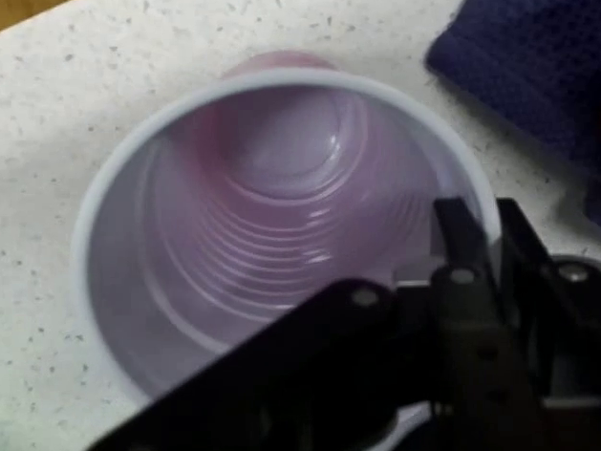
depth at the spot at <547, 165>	26 cm
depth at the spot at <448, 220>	15 cm
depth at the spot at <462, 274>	12 cm
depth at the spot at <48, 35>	25 cm
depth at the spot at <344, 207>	23 cm
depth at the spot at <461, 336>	10 cm
